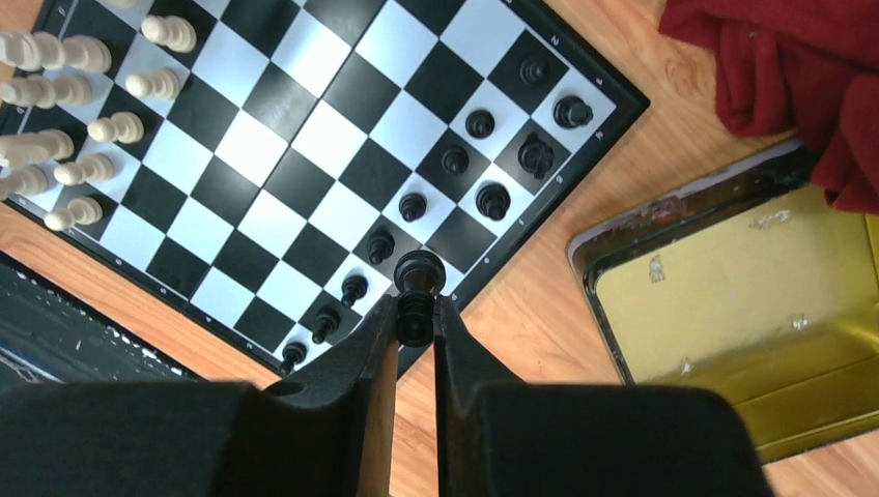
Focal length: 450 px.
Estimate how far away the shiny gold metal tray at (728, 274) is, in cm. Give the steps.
Actual span ≈ 17.9 cm
Edge pixels: (696, 181), (816, 445)
Apparent span = √((816 - 696)² + (445 - 181)²) = 290 px
Depth = focal length × actual span / apparent span = 450 × 17.9 / 290 = 27.8 cm
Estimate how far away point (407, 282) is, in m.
0.154
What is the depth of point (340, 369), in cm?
8.3
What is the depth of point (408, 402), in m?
0.329
